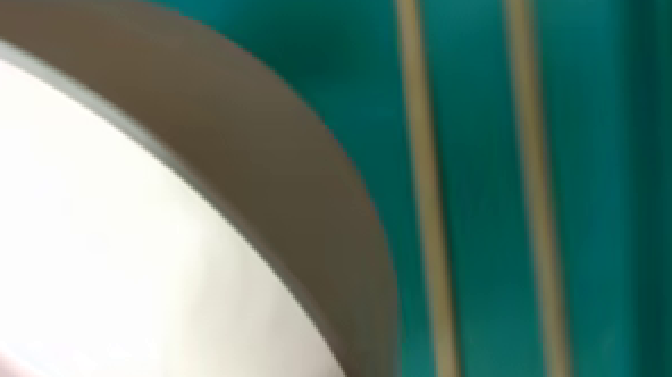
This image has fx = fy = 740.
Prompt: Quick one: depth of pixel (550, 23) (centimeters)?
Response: Depth: 22.2 centimeters.

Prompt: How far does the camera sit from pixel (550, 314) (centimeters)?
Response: I'd say 23.7 centimeters.

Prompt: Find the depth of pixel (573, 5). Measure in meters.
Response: About 0.220 meters from the camera.

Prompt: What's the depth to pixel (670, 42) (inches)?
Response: Depth: 8.2 inches.

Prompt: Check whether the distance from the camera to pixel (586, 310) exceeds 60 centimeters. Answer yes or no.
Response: No.

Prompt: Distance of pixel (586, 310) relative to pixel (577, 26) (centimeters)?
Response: roughly 9.1 centimeters

